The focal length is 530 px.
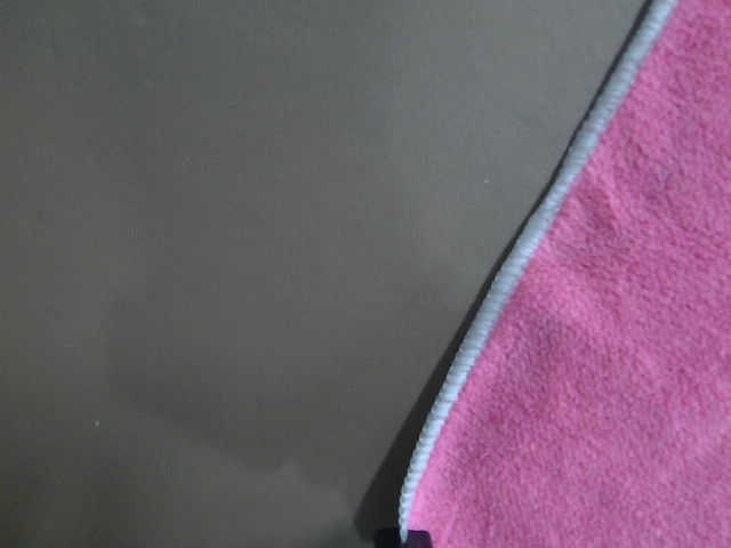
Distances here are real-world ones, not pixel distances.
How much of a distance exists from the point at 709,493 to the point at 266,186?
0.16m

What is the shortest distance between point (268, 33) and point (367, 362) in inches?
4.16

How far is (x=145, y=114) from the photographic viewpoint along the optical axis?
0.543ft

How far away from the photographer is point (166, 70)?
0.16 m

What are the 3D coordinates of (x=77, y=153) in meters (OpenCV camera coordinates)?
(-0.091, -0.039, 0.167)

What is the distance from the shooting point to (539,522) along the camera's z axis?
0.16 meters

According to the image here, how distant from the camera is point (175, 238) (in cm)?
16.8

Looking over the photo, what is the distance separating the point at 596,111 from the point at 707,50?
35 millimetres

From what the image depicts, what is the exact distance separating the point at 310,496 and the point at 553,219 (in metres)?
0.12

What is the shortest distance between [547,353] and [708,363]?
47mm

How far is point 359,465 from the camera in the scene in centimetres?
16.9

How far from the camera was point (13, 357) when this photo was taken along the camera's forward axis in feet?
0.57

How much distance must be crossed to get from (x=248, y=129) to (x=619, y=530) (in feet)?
0.55

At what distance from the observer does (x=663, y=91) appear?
6.08 inches

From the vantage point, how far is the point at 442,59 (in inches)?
6.30

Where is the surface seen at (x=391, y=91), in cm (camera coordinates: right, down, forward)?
(0.8, -5.6, 16.1)

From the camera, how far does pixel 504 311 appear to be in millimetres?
160

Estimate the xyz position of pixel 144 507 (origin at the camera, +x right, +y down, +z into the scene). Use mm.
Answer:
(-72, 75, 173)
